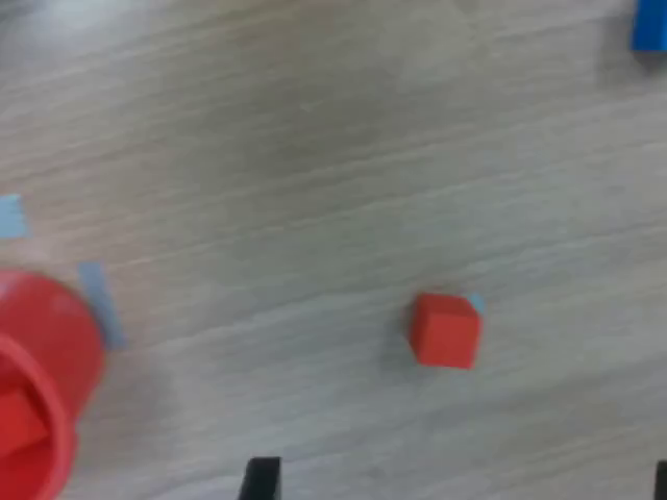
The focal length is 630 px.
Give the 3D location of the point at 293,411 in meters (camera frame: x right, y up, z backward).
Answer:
(-0.019, -0.079, -0.315)

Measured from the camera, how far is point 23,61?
0.848 ft

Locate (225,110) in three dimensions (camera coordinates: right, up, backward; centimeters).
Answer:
(-4.5, 6.0, -27.0)

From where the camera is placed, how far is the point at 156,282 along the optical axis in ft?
0.952

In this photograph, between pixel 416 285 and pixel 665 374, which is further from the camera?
pixel 665 374

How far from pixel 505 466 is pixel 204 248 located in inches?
7.53

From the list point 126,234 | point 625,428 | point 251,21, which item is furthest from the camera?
point 625,428

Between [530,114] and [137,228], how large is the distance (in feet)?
0.591

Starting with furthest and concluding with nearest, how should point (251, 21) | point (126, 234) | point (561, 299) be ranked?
1. point (561, 299)
2. point (126, 234)
3. point (251, 21)

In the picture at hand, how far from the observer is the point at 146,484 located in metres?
0.320

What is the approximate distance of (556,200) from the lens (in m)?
0.293

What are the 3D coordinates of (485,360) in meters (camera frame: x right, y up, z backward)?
(0.075, -0.054, -0.314)

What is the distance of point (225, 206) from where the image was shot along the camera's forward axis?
282mm

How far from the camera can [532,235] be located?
11.70 inches

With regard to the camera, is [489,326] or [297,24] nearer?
[297,24]

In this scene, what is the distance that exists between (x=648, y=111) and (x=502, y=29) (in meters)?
0.077

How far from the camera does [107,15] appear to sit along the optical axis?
256mm

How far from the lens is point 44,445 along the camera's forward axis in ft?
0.904

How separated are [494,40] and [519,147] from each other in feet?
0.156

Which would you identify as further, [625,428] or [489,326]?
[625,428]

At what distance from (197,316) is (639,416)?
22.9cm

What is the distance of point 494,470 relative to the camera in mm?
333

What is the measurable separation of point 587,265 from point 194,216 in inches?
7.25
